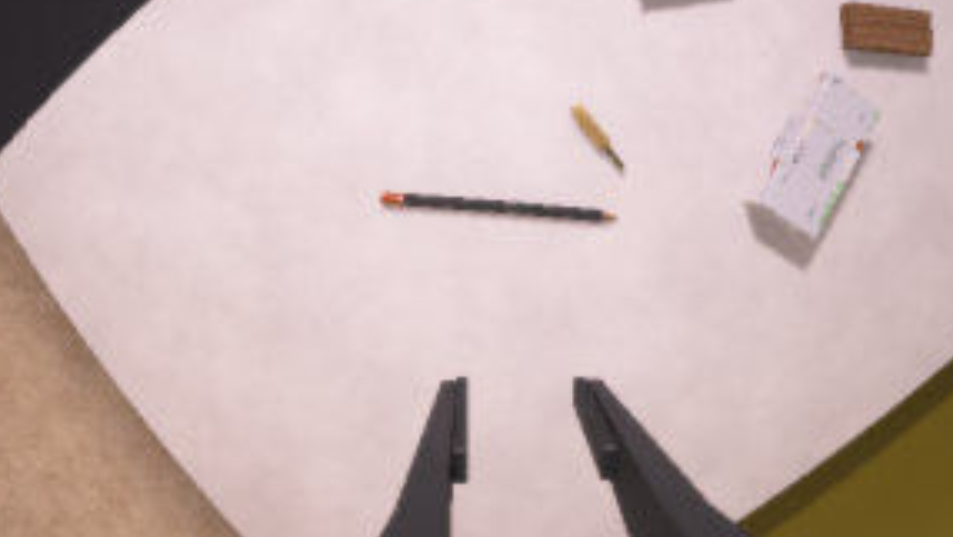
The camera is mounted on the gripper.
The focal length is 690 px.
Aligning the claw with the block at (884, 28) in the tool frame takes 0.26 m to the right and 0.14 m up.
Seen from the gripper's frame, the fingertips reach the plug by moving 0.06 m to the right, 0.06 m up and 0.29 m forward.
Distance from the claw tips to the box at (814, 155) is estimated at 0.34 m.
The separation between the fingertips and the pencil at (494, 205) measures 0.29 m.
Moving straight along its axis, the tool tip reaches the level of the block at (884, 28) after 0.28 m.
